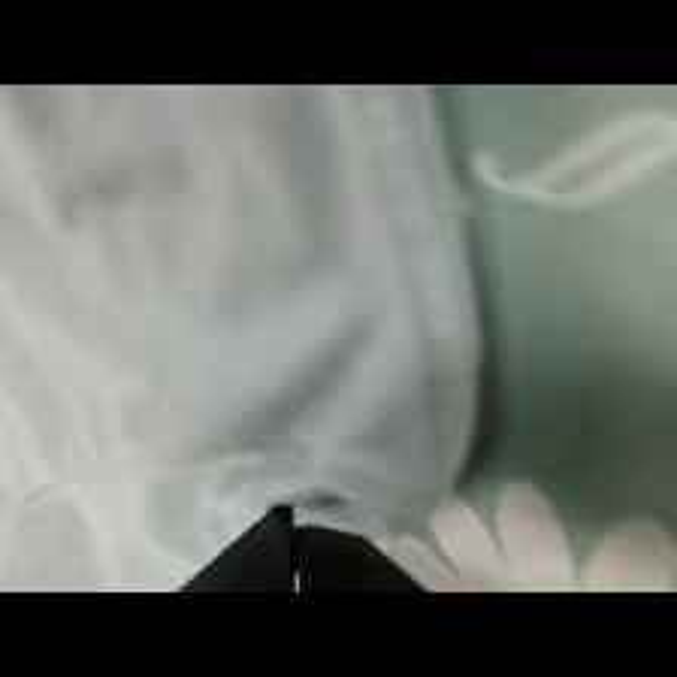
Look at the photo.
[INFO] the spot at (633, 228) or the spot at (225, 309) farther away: The spot at (225, 309)
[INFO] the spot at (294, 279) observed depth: 6.0 in
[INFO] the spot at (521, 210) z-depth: 4.5 in
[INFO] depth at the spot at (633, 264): 4.3 in
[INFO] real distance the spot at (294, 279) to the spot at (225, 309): 1.0 in
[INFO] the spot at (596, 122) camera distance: 3.9 in
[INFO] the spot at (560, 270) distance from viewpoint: 4.6 in
